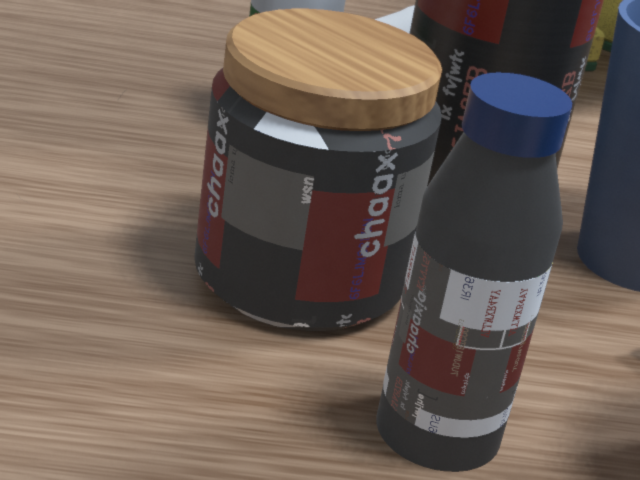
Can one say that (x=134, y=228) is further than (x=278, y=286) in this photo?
Yes

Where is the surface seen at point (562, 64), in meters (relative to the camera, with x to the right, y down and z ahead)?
(0.104, -0.075, 0.513)

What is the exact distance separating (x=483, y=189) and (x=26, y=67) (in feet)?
1.127

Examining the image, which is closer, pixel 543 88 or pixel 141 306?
pixel 543 88

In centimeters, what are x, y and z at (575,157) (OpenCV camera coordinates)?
(13.2, -4.3, 61.7)

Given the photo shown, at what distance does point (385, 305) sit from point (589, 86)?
30.5 centimetres

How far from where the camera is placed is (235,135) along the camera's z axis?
1.372 ft

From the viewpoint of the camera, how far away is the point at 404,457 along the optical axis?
1.302 feet

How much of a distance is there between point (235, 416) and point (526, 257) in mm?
116

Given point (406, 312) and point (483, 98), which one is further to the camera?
point (406, 312)

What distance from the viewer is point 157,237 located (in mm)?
493

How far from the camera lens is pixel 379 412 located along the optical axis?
40.7 centimetres

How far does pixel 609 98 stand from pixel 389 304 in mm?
127

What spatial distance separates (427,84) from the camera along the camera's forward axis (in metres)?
0.417

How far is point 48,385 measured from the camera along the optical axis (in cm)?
40.3

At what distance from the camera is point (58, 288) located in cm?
45.2

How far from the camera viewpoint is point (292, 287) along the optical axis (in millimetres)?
434

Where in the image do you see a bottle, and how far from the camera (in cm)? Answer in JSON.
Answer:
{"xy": [476, 277], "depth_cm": 35.6}
